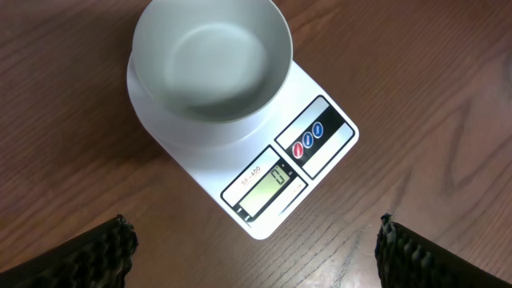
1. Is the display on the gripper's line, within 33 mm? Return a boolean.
false
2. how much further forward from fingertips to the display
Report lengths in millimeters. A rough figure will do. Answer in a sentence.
For the fingertips to be even with the display, the arm must advance 139 mm.
